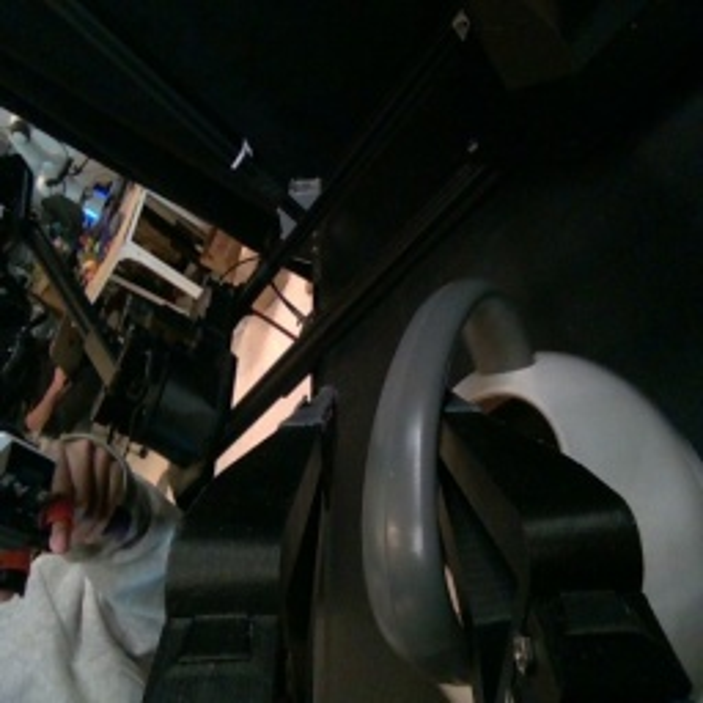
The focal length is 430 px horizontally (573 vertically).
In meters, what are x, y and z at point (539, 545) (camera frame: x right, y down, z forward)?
(0.031, 0.024, 0.071)

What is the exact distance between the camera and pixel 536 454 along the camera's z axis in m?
0.090

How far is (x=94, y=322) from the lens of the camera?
20.72 inches

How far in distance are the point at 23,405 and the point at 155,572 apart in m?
0.215

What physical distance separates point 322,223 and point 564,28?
0.338m

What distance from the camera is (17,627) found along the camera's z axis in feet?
1.736

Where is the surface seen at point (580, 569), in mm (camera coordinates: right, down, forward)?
(38, 27, 71)

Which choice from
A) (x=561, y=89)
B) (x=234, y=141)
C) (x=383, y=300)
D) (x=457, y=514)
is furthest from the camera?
(x=234, y=141)

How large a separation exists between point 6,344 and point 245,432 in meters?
0.240

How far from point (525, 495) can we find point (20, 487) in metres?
0.382

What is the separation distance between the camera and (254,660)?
67 millimetres

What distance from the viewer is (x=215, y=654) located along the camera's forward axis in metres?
0.068

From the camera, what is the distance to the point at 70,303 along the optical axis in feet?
1.752

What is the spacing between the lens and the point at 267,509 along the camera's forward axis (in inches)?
3.14

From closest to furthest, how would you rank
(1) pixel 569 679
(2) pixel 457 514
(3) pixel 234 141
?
(1) pixel 569 679 → (2) pixel 457 514 → (3) pixel 234 141

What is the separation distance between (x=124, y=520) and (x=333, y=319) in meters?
0.284

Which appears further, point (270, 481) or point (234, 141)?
point (234, 141)

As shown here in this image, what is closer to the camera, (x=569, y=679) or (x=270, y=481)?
(x=569, y=679)

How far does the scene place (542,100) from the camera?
0.896 feet

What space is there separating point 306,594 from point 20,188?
25.49 inches

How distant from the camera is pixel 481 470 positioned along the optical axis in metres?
0.091

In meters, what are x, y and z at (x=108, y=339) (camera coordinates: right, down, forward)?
(-0.299, -0.010, 0.522)

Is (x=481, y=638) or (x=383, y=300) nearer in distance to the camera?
(x=481, y=638)
